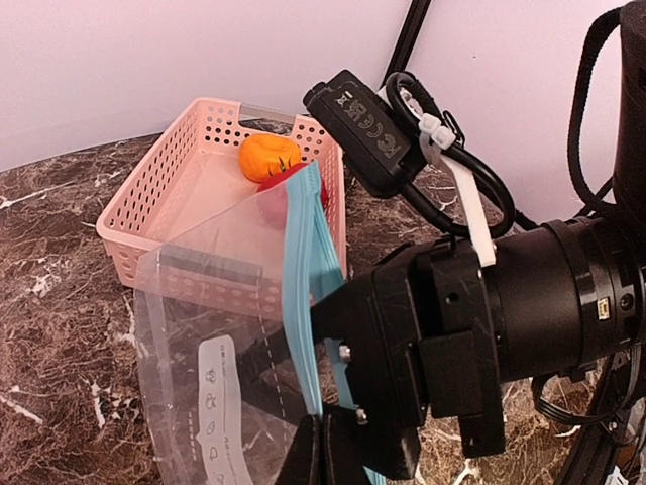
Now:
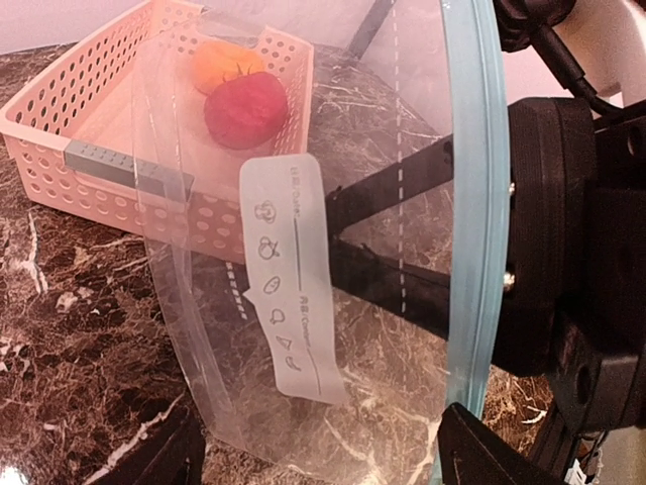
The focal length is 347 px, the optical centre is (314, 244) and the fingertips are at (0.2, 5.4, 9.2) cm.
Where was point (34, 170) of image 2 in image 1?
[129, 263]
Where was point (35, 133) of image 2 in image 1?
[131, 238]
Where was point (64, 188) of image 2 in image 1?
[153, 276]
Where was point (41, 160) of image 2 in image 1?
[136, 256]
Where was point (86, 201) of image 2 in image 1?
[174, 286]
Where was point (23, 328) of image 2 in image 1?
[131, 386]
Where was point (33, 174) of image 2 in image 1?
[128, 266]
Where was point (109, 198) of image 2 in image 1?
[194, 284]
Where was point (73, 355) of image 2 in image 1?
[174, 404]
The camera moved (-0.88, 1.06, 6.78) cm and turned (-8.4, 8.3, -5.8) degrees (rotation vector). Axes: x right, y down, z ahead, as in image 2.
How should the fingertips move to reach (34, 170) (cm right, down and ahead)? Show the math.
Same point in image 1: (129, 263)
Lens distortion: too large to triangulate
Depth ≈ 17.7 cm
Right of the camera ≈ -18.9 cm
Down from the camera ≈ -5.0 cm
Offset = (right, down, depth) - fingertips = (-18.9, -5.0, 17.7) - (0.2, 5.4, 9.2) = (-19.1, -10.4, 8.5) cm
Would closing now pinch that exact spot? no
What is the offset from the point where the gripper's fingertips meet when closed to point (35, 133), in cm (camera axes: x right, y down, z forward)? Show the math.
Same point in image 1: (131, 238)
Lens distortion: too large to triangulate
Depth ≈ 14.7 cm
Right of the camera ≈ -16.0 cm
Down from the camera ≈ -6.3 cm
Offset = (right, down, depth) - fingertips = (-16.0, -6.3, 14.7) - (0.2, 5.4, 9.2) = (-16.2, -11.7, 5.5) cm
Would closing now pinch that exact spot? no
